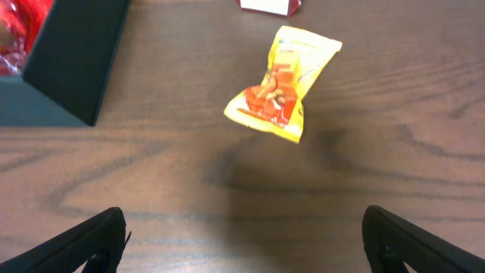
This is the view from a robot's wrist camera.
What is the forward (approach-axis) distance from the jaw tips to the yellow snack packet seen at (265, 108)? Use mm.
119 millimeters

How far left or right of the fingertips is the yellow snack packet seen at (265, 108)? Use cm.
2 centimeters to the right

